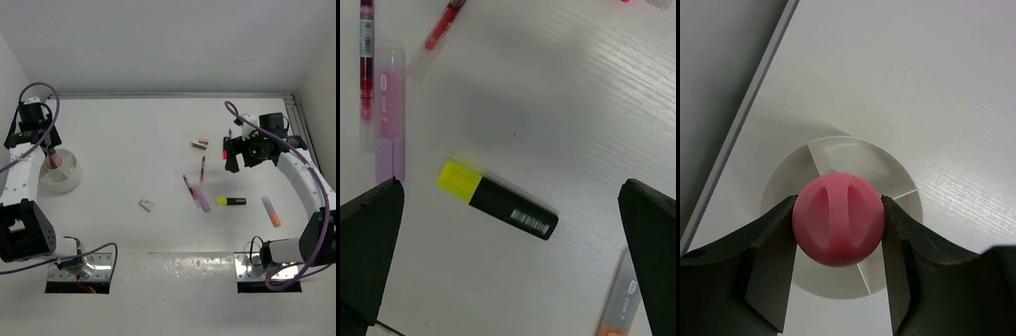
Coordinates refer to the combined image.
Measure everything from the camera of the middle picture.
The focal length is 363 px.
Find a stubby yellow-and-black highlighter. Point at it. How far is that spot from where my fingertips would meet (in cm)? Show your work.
Where the fingertips would meet: pixel (510, 186), depth ≈ 14.9 cm
Stubby yellow-and-black highlighter: pixel (497, 212), depth ≈ 30.0 cm
Ahead = object depth - fingertip depth = 30.0 - 14.9 = 15.1 cm
Right of the fingertips ≈ -1.4 cm
Down from the fingertips ≈ 4.4 cm
Distance = sqrt(ahead^2 + right^2 + down^2) = sqrt(15.1^2 + (-1.4)^2 + 4.4^2) = 15.8 cm
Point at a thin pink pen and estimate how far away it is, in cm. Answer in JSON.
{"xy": [366, 47], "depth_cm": 29.0}
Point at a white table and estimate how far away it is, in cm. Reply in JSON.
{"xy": [584, 120], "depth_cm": 28.7}
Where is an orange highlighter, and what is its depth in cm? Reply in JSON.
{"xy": [616, 322], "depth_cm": 31.0}
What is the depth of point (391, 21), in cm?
29.0
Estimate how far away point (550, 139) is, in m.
0.294
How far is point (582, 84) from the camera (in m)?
0.281
